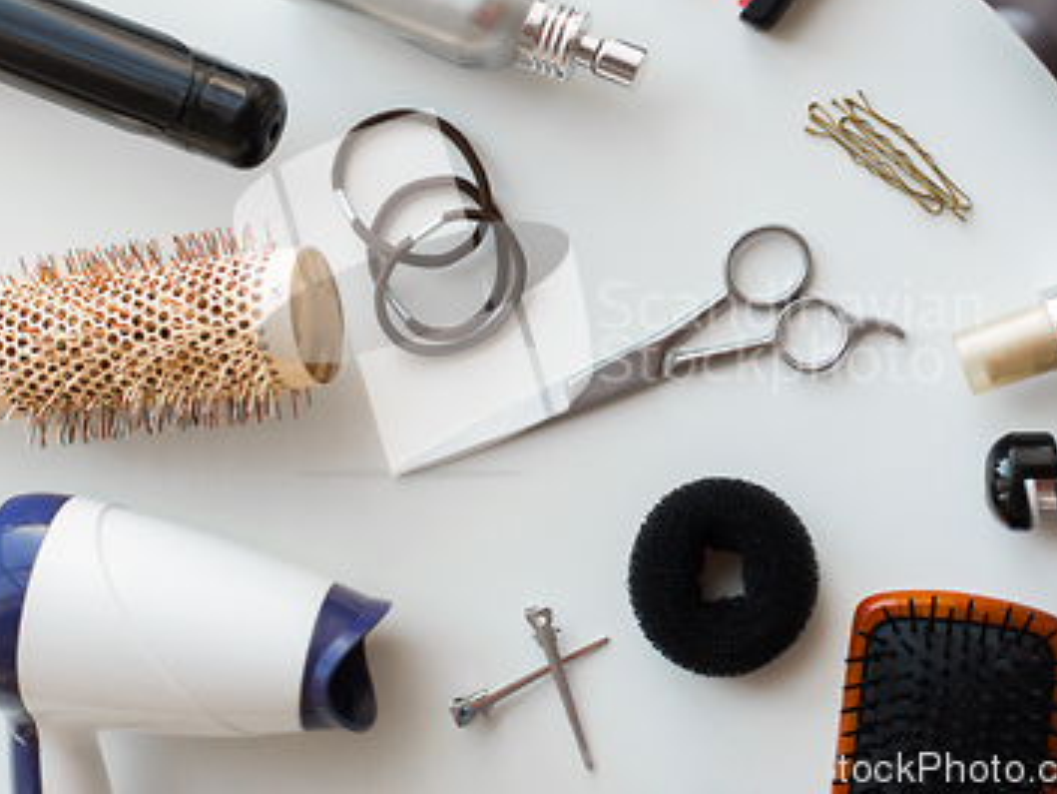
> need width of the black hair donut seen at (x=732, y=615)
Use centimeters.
6.5 centimeters
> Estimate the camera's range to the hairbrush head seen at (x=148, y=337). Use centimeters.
About 45.1 centimeters.
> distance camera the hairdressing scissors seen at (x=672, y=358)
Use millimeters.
Maybe 487 millimeters.
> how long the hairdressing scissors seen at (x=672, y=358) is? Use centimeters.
About 17.0 centimeters, I think.
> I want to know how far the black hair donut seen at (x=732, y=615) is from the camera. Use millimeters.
About 466 millimeters from the camera.
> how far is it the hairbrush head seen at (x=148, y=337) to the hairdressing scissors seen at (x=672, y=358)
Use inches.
They're about 6.8 inches apart.
